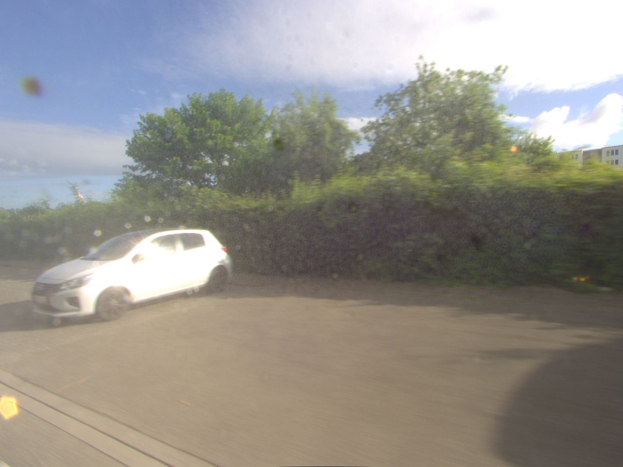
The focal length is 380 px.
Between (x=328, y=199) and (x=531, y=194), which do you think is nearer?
(x=531, y=194)

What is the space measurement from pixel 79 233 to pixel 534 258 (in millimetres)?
17724

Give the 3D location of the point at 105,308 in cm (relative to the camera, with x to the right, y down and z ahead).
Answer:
(-355, 124, 668)

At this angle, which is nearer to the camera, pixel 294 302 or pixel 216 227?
pixel 294 302

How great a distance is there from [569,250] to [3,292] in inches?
531

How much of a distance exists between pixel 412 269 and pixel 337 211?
2.53 meters

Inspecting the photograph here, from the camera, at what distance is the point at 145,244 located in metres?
7.38

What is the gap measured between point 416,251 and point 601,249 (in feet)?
11.0

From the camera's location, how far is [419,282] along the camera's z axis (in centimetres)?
828

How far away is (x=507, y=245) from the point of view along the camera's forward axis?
25.5 ft

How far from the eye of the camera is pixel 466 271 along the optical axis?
25.7 feet

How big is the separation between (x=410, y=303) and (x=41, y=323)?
6340mm

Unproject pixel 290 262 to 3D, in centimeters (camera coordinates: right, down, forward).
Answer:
(-57, 75, 1042)

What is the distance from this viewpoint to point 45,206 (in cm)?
2172

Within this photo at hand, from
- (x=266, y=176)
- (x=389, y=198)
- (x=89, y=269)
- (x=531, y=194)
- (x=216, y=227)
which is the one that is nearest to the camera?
(x=89, y=269)

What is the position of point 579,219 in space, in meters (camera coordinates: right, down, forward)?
(5.06, -0.25, 7.07)

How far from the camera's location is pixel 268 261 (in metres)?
10.5

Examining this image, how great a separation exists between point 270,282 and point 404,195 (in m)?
3.82

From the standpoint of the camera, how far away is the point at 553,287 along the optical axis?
7149 mm

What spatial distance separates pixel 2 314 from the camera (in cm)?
767

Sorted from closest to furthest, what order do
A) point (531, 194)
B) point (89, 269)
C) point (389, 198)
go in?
point (89, 269) < point (531, 194) < point (389, 198)

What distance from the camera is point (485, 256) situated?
7.78 meters
